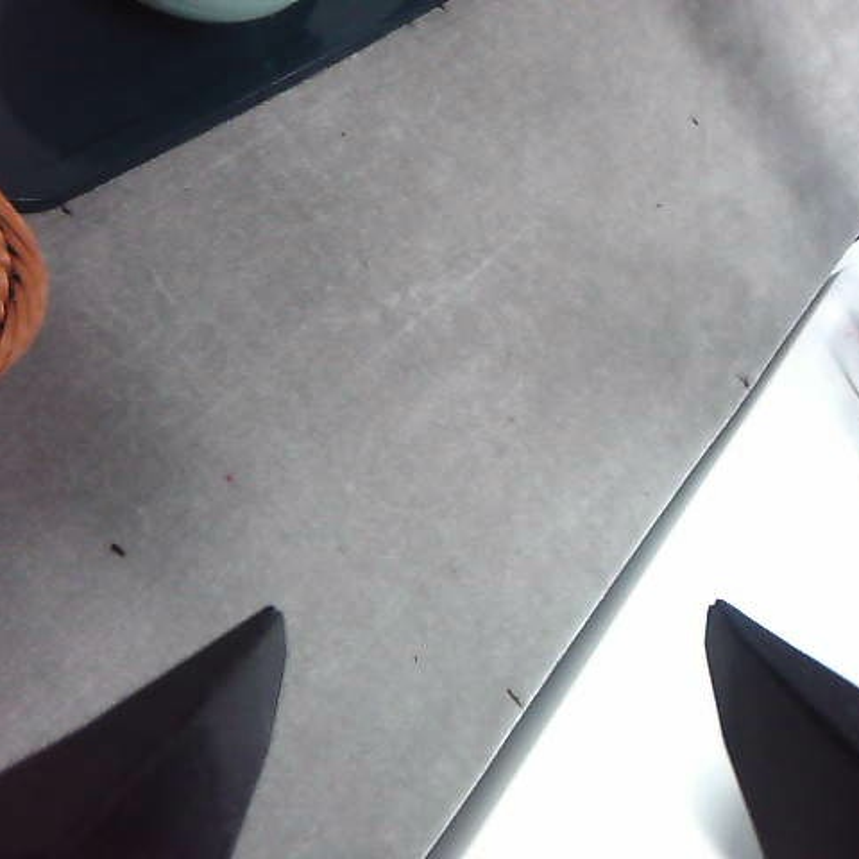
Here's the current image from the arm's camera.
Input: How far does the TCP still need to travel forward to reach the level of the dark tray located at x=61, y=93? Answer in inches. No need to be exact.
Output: 9
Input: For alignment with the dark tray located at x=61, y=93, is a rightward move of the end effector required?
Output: No
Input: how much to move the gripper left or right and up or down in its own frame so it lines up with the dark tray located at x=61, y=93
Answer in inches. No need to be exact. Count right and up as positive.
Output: (-6, 3)
